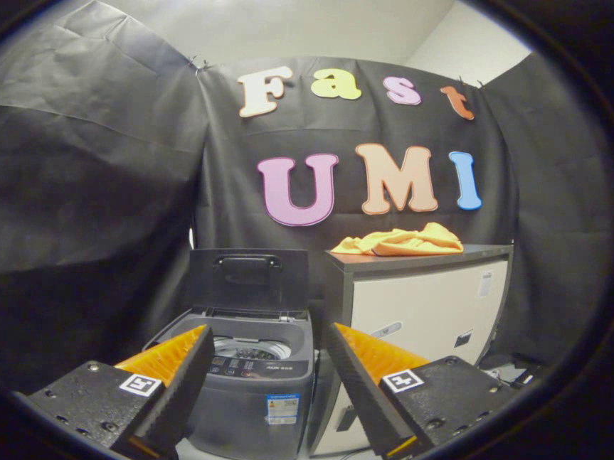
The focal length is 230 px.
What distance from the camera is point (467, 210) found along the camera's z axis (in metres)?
0.785

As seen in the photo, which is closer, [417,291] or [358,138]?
[417,291]

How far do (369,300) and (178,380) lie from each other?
0.253m

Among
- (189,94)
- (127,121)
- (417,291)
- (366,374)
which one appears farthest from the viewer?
(189,94)

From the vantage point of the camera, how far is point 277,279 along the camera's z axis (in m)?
0.561

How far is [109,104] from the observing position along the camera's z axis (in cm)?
33.7

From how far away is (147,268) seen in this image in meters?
0.542

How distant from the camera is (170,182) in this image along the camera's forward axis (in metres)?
0.616

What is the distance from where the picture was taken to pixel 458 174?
2.602ft

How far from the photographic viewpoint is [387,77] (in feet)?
2.723

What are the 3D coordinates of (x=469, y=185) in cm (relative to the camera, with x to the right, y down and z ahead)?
(69.5, -20.8, 78.8)

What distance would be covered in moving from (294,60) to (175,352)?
125.3 cm

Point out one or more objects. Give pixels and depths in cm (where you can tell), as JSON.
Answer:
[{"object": "cabinet", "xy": [426, 300], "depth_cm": 28.9}, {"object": "crumpled yellow-orange garment", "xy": [401, 241]}, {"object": "small grey top-loading washing machine", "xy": [251, 385]}]

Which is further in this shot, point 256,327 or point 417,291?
point 256,327

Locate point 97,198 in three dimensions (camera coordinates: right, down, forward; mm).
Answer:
(-466, -84, 361)

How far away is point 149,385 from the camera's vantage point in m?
0.051

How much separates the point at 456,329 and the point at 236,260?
1.688 ft

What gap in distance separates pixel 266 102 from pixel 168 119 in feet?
1.387
